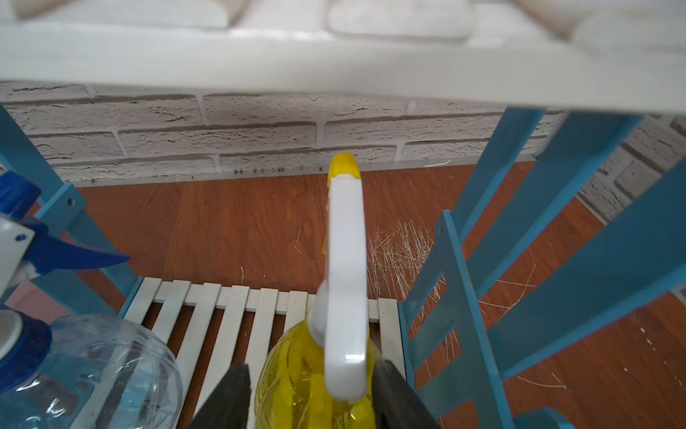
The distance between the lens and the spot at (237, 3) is 5.0 cm.
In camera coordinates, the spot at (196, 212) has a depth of 38.7 cm.
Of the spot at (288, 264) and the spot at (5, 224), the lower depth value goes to the spot at (5, 224).
